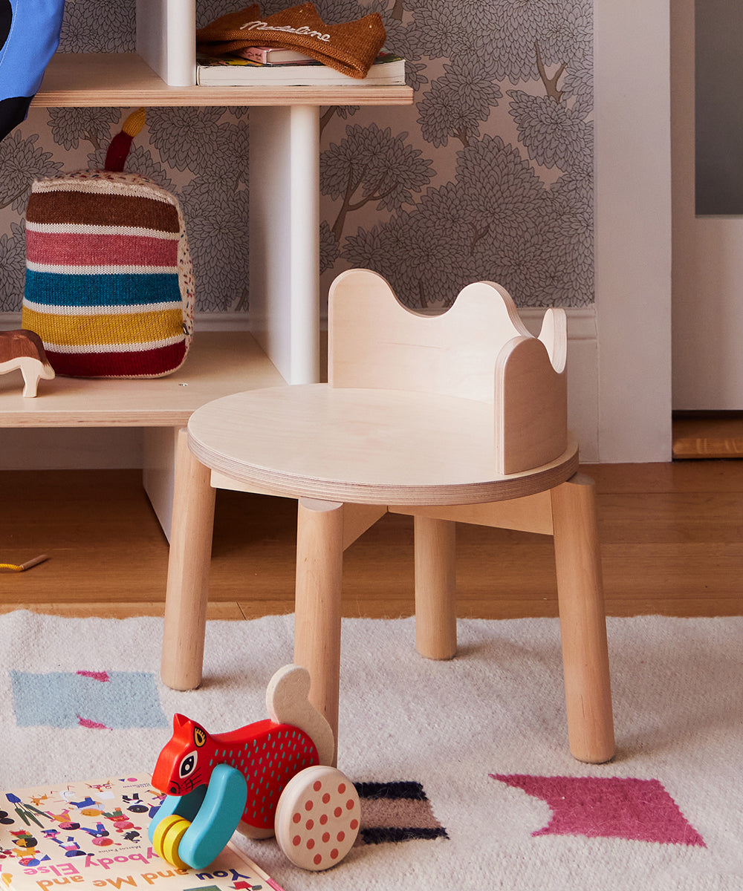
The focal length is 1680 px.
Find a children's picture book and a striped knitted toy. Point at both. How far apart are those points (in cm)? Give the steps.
Children's picture book: pixel (293, 72), depth ~ 167.6 cm
Striped knitted toy: pixel (107, 275), depth ~ 174.3 cm
Gap across the image ~ 27.6 cm
Depth gap = 174.3 - 167.6 = 6.7 cm
Total distance = sqrt(gap across the image**2 + depth gap**2) = sqrt(27.6**2 + 6.7**2) = 28.4 cm
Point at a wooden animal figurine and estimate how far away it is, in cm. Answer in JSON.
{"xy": [256, 785], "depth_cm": 123.8}
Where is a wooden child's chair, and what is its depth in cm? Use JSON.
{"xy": [414, 462], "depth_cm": 128.8}
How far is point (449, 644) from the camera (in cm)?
155.4
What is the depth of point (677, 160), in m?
2.200
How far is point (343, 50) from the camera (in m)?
1.655
